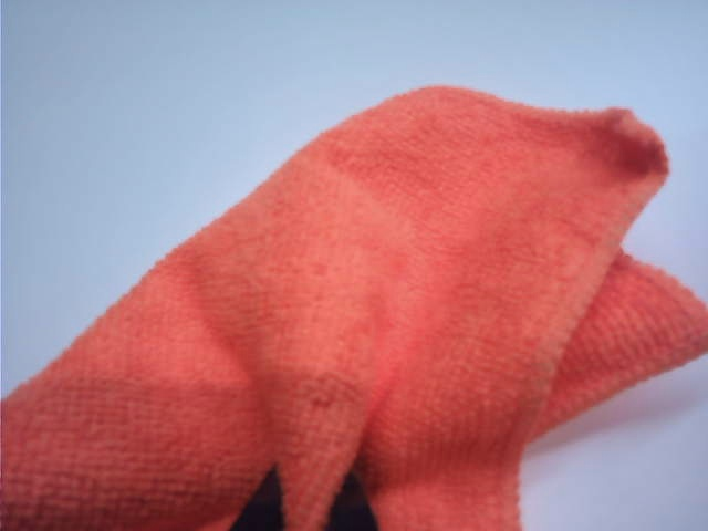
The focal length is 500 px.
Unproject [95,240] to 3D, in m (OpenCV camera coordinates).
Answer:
(-0.072, -0.007, 0.135)

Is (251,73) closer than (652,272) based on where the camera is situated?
No

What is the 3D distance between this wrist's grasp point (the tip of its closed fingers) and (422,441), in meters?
0.025

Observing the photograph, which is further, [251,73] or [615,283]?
[251,73]

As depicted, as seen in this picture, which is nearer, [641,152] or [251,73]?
[641,152]

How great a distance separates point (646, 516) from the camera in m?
0.101

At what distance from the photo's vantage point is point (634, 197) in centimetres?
12.6

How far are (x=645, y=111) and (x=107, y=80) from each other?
0.548ft

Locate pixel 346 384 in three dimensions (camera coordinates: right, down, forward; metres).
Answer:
(-0.003, 0.024, 0.102)

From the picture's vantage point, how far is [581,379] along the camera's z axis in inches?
4.59

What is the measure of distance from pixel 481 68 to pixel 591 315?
0.285ft

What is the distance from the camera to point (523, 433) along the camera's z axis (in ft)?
0.359

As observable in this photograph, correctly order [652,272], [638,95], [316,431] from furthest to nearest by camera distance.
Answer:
[638,95]
[652,272]
[316,431]

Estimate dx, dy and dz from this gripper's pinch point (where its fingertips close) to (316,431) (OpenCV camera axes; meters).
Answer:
(0.000, -0.006, 0.002)

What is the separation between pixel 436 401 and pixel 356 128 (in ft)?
0.229

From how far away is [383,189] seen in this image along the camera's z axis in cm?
12.5

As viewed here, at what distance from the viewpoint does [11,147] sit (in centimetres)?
15.1

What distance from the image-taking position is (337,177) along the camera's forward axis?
12.2 centimetres

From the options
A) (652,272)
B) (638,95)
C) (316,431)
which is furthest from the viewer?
(638,95)

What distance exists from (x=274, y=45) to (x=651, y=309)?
13.7cm

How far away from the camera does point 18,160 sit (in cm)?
14.8

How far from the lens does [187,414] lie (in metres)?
0.109

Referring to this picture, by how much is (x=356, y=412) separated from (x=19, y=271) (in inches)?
3.82

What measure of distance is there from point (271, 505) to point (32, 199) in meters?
0.115

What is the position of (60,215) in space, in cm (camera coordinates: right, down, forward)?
(-8.3, -1.4, 13.9)

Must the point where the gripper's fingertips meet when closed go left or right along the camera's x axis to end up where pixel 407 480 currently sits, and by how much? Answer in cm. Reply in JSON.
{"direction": "right", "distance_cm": 1.9}
